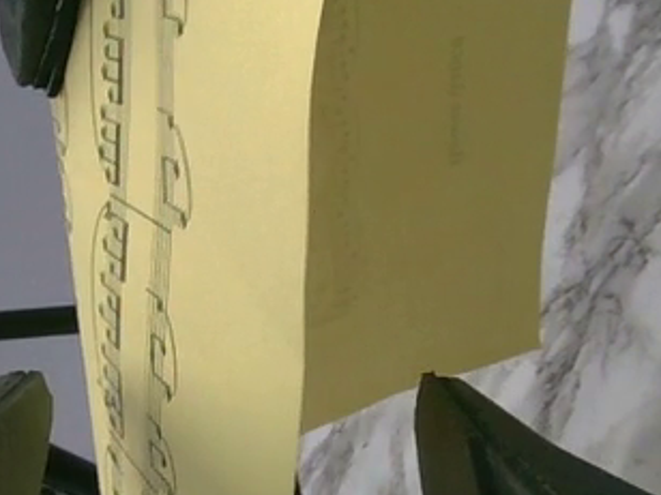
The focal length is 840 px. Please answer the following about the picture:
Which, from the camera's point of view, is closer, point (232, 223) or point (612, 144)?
point (232, 223)

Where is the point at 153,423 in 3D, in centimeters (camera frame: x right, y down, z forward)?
(-3.0, 3.0, 14.0)

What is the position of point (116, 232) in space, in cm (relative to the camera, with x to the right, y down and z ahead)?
(-3.7, -0.3, 14.3)

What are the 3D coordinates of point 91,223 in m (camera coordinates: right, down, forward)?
(-0.044, -0.004, 0.152)

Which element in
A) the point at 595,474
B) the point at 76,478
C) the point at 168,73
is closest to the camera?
the point at 595,474

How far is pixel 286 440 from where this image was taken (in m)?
0.10

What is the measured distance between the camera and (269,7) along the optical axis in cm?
9.7

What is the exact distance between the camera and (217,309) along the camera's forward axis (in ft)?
0.38

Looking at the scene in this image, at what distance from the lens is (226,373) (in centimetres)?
11.6

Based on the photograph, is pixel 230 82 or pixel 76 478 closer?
pixel 230 82

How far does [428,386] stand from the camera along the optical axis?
0.455 feet

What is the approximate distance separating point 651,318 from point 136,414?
29.9 centimetres

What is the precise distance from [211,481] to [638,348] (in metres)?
0.30

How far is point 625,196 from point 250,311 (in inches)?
14.59

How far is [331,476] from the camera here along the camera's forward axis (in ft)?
1.65

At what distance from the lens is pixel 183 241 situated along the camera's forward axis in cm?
12.3

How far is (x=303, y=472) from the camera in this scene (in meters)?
0.53

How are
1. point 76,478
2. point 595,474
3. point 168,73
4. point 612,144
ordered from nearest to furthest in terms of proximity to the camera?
point 595,474 → point 168,73 → point 76,478 → point 612,144

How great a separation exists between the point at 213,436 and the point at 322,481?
400 mm

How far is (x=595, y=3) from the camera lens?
55.4cm

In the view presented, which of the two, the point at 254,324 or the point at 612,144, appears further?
the point at 612,144

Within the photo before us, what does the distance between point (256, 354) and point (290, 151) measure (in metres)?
0.03

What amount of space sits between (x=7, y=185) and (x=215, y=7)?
23.91 inches
